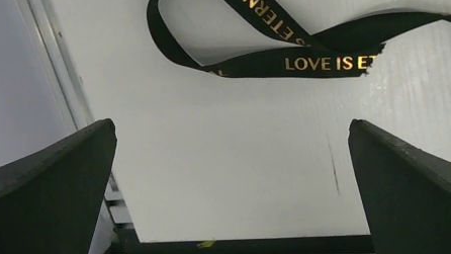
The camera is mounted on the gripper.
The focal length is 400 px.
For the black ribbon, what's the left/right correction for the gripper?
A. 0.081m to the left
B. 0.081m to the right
B. 0.081m to the right
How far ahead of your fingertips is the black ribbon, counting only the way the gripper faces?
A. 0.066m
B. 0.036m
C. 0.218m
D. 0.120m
D. 0.120m
